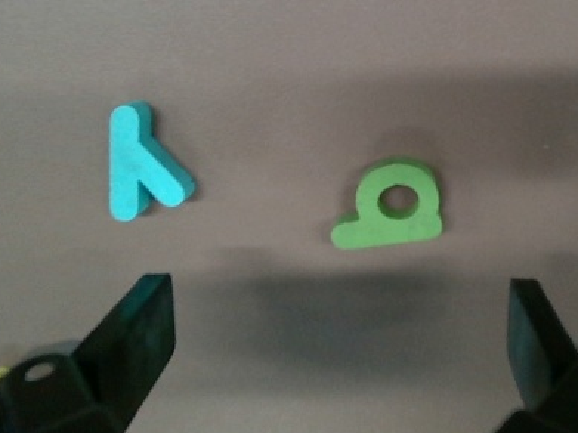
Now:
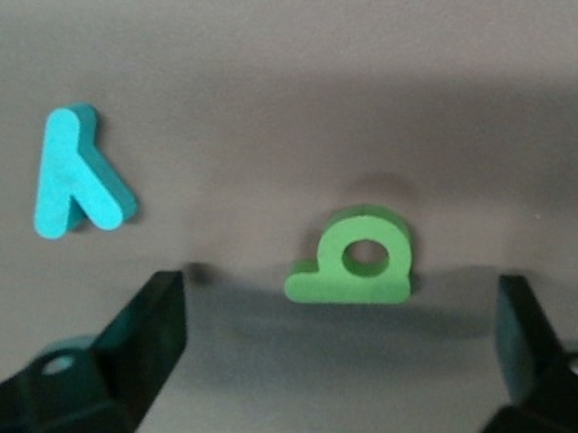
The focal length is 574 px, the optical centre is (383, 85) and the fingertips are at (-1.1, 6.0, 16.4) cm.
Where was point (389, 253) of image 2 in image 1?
[418, 194]
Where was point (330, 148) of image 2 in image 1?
[355, 111]
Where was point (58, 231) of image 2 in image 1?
[131, 213]
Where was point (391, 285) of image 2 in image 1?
[424, 223]
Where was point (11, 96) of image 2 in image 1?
[77, 103]
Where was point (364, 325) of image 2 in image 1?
[404, 270]
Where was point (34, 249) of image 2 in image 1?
[112, 231]
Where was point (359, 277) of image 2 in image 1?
[395, 219]
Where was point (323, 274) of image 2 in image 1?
[363, 220]
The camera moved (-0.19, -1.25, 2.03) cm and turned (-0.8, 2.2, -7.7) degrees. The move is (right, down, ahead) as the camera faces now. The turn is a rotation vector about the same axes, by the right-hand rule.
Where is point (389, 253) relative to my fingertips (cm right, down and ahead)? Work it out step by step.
Match in image 1: (418, 194)
Lens distortion: small
Without the rotation = (418, 194) rotated by (0.8, -2.2, 7.7) degrees = (382, 188)
Disparity in y = 188 - 253 = -65 px
Pixels from centre = 188 - 85 = 103 px
Depth = (focal length * move down - pixels from centre * move ahead) / disparity = (574 * (-1.25) - 103 * 2.03) / (-65) = (-717.5 - 209.09) / (-65) = -926.59 / (-65) = 14.3 cm
Right of the camera = (x - centre x) * depth / focal length = (389 - 383) * 14.3 / 574 = 0.1 cm
Down from the camera = (y - centre y) * depth / focal length = (253 - 85) * 14.3 / 574 = 4.2 cm
From the fingertips = (right, down, depth) - fingertips = (0.1, 4.2, 14.3) - (-1.1, 6.0, 16.4) = (1.2, -1.8, -2.1) cm
Is that point where the fingertips would close? no
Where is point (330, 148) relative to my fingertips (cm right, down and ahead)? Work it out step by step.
Match in image 1: (355, 111)
Lens distortion: small
Without the rotation = (355, 111) rotated by (0.8, -2.2, 7.7) degrees = (330, 98)
Disparity in y = 98 - 148 = -50 px
Pixels from centre = 98 - 85 = 13 px
Depth = (focal length * move down - pixels from centre * move ahead) / disparity = (574 * (-1.25) - 13 * 2.03) / (-50) = (-717.5 - 26.39) / (-50) = -743.89 / (-50) = 14.9 cm
Right of the camera = (x - centre x) * depth / focal length = (330 - 383) * 14.9 / 574 = -1.4 cm
Down from the camera = (y - centre y) * depth / focal length = (148 - 85) * 14.9 / 574 = 1.6 cm
From the fingertips = (right, down, depth) - fingertips = (-1.4, 1.6, 14.9) - (-1.1, 6.0, 16.4) = (-0.3, -4.4, -1.5) cm
Is that point where the fingertips would close? no
